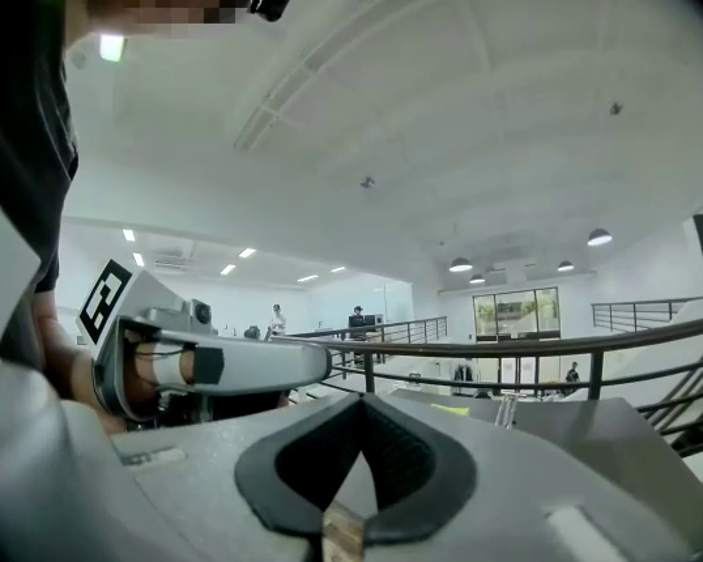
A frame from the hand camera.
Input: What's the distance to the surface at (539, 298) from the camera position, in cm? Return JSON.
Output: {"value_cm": 511.4}
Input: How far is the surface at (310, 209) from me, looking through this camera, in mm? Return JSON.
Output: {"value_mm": 3082}
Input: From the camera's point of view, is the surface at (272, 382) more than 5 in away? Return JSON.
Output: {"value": false}
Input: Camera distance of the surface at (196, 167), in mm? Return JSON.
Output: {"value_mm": 1869}
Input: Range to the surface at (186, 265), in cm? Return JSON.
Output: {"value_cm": 495.1}
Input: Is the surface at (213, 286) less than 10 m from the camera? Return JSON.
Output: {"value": true}
